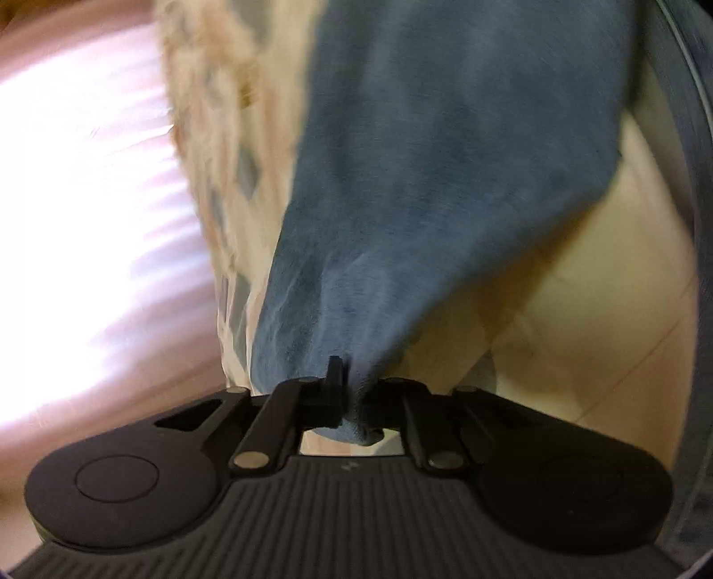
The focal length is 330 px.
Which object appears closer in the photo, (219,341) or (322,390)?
(322,390)

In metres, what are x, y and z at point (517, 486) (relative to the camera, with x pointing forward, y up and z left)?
(0.048, -0.038, -0.031)

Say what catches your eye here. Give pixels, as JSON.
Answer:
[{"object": "patterned quilt", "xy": [214, 178]}, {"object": "jeans", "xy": [445, 156]}]

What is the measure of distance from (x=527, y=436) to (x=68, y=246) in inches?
71.30

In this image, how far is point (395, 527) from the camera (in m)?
0.04

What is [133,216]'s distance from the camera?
4.465ft

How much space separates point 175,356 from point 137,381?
0.26 m

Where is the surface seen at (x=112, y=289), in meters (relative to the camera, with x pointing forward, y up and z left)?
(1.331, -0.029, 1.161)

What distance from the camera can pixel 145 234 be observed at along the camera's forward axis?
1409mm

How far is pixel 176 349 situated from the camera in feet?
5.04

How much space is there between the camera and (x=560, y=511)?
39 millimetres

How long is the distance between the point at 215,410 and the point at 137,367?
1745 millimetres

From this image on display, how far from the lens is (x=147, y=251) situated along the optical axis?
1.42m

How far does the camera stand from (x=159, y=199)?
4.702 ft

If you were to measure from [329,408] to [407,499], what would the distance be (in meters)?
0.05

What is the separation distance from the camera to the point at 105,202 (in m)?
1.26

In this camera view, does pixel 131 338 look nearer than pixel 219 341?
Yes

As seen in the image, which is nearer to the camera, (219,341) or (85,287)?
(85,287)
